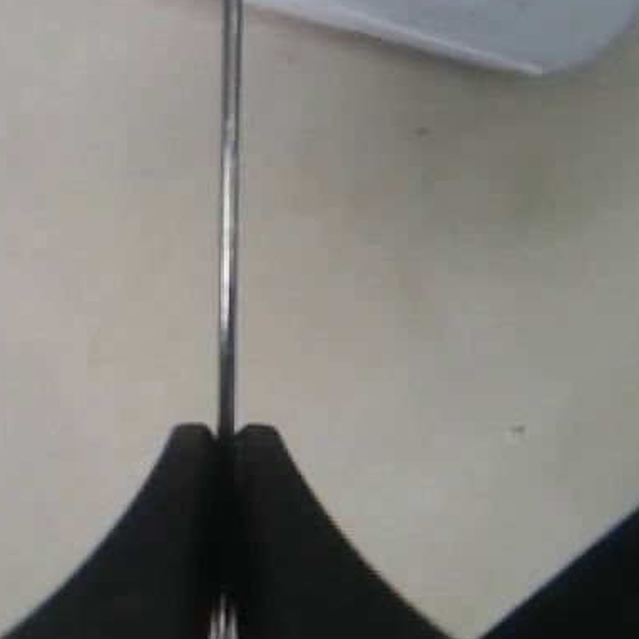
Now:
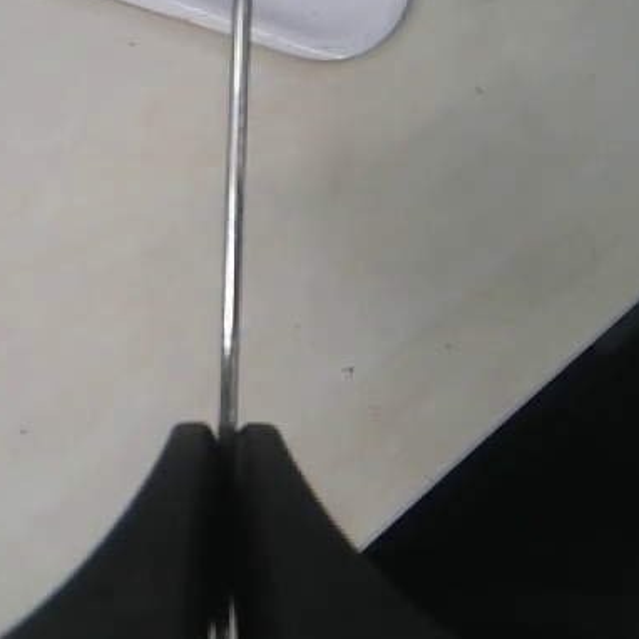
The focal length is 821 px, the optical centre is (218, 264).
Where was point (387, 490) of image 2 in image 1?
[551, 557]
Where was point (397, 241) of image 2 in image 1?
[590, 278]
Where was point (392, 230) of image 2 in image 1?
[585, 265]
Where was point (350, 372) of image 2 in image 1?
[520, 432]
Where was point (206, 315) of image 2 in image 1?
[362, 379]
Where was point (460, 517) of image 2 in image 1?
[626, 577]
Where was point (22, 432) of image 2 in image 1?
hidden
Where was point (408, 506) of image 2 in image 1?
[572, 570]
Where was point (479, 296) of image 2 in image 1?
out of view
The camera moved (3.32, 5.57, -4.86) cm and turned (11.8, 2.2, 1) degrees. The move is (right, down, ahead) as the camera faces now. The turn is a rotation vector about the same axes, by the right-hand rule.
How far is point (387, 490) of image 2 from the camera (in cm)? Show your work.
In image 1: (551, 557)
Lens distortion: small
Without the rotation = (551, 557) rotated by (-11.8, -2.2, -1) degrees = (553, 753)
Parallax in y = 753 - 490 = 263 px
Pixels from centre = 753 - 264 = 489 px
Depth = (focal length * move down - pixels from centre * move ahead) / parallax = (821 * 5.57 - 489 * (-4.86)) / 263 = (4572.97 - (-2376.54)) / 263 = 6949.51 / 263 = 26.4 cm
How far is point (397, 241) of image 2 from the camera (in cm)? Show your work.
In image 1: (590, 278)
Lens distortion: small
Without the rotation = (590, 278) rotated by (-11.8, -2.2, -1) degrees = (563, 442)
Parallax in y = 442 - 241 = 201 px
Pixels from centre = 442 - 264 = 178 px
Depth = (focal length * move down - pixels from centre * move ahead) / parallax = (821 * 5.57 - 178 * (-4.86)) / 201 = (4572.97 - (-865.08)) / 201 = 5438.05 / 201 = 27.1 cm
